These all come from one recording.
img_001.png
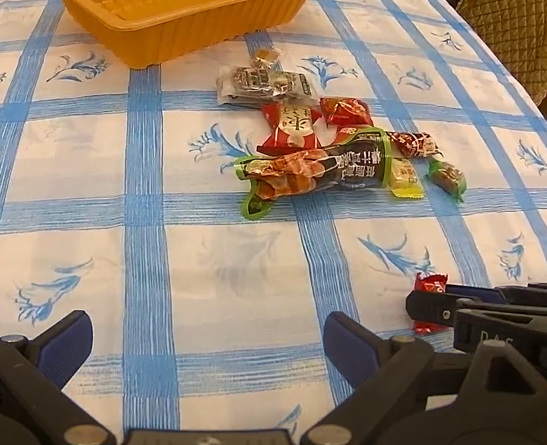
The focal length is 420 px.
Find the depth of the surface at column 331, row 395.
224 mm
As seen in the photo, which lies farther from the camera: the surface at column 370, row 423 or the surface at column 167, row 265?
the surface at column 167, row 265
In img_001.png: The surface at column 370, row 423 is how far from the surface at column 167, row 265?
201 mm
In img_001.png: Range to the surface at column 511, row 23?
864 mm
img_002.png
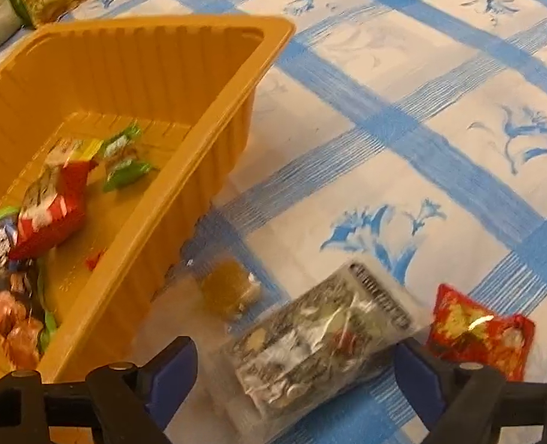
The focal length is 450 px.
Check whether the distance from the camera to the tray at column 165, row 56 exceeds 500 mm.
no
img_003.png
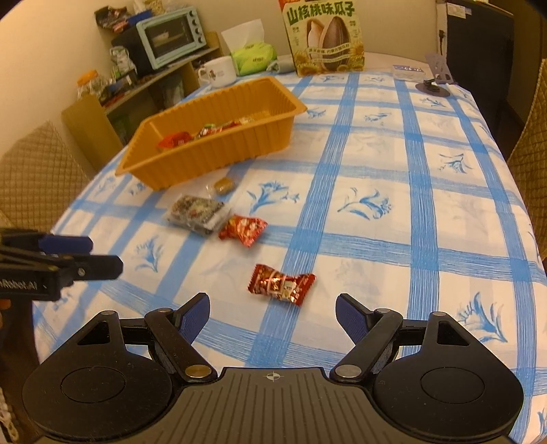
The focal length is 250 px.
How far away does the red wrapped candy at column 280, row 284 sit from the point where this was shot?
206 mm
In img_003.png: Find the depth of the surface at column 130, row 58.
924 mm
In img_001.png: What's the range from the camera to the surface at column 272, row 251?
270 mm
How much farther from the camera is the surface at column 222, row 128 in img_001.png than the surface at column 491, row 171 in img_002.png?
115 mm
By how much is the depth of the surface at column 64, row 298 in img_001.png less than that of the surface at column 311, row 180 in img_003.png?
80 mm
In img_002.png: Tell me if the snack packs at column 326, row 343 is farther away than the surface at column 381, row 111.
no
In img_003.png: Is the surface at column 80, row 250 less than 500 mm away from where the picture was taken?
yes
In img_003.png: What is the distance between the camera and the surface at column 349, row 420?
40 mm
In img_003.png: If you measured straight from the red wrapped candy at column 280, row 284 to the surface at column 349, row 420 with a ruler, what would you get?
167 mm
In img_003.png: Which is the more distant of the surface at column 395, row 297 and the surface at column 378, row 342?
the surface at column 395, row 297
